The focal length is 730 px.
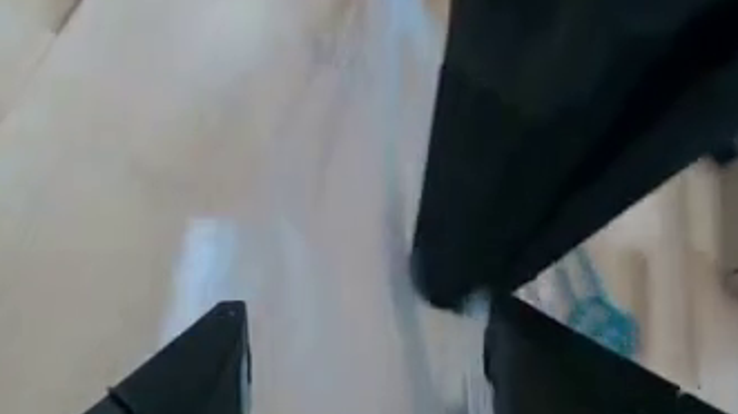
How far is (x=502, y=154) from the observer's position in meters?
0.109

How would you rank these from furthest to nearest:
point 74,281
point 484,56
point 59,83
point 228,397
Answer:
point 59,83 > point 74,281 > point 484,56 > point 228,397

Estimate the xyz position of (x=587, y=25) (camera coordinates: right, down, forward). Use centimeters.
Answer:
(2.8, -2.3, 9.5)

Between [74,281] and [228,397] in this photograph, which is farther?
[74,281]

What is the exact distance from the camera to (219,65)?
30.1cm

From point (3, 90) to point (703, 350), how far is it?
1.363ft

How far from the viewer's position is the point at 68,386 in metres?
0.215

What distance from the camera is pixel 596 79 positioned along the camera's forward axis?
9.9 centimetres

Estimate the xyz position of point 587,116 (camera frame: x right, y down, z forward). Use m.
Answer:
(0.030, -0.012, 0.102)

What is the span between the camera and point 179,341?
0.287 ft

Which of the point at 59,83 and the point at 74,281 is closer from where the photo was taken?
the point at 74,281

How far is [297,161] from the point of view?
310 mm

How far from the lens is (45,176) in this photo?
236 mm

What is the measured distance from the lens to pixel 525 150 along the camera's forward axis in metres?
0.106

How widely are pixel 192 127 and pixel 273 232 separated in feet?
0.171

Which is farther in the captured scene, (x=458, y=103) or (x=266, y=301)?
(x=266, y=301)

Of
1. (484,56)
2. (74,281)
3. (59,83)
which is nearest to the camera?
(484,56)

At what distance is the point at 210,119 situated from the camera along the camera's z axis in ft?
0.947

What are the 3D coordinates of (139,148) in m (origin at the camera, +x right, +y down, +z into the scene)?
(-0.085, -0.022, 0.262)

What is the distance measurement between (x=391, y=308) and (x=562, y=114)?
218 mm

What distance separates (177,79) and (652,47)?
0.222m

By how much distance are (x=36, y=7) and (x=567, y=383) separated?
0.245 meters

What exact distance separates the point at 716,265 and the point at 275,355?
364 millimetres
